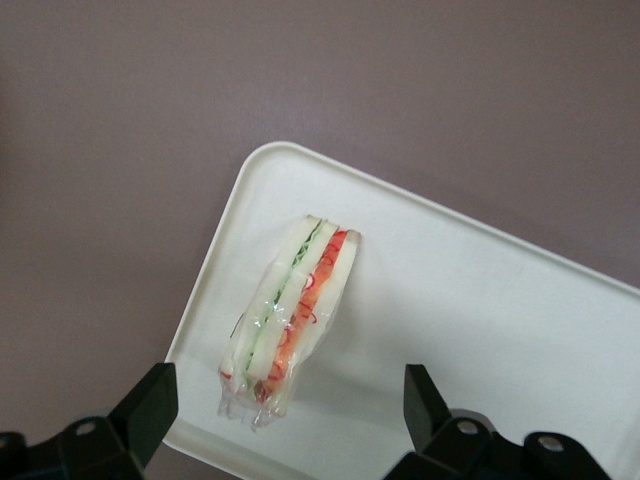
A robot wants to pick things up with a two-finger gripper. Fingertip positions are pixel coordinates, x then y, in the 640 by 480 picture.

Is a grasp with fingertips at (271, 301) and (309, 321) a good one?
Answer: No

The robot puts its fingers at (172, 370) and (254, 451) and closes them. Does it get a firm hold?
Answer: No

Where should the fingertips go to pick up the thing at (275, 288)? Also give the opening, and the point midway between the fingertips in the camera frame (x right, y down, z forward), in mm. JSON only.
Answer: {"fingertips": [[235, 295], [335, 343]], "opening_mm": 79, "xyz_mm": [-27, 53, 276]}

